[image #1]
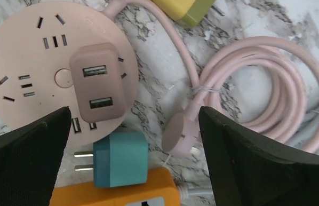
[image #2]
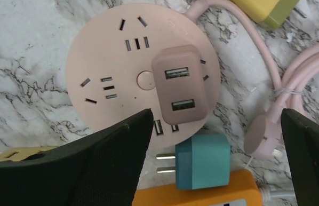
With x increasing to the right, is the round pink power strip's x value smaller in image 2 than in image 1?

no

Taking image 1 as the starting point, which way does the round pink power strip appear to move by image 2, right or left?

right

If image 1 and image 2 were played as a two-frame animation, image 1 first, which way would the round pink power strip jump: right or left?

right

